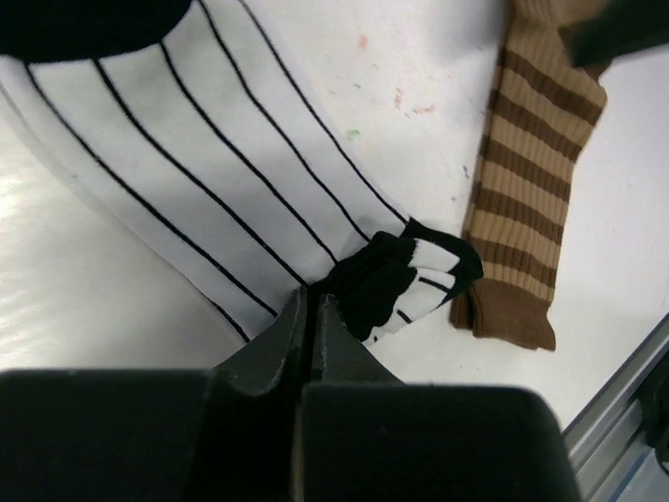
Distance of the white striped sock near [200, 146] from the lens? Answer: The z-distance from the camera to the white striped sock near [200, 146] is 134 mm.
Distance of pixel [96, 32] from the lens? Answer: The z-distance from the camera to pixel [96, 32] is 117 mm.
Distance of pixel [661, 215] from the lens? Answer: The z-distance from the camera to pixel [661, 215] is 317 mm.
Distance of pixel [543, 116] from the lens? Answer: The z-distance from the camera to pixel [543, 116] is 222 mm.
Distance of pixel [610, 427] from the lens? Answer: The z-distance from the camera to pixel [610, 427] is 285 mm.
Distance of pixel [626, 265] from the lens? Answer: The z-distance from the camera to pixel [626, 265] is 292 mm.
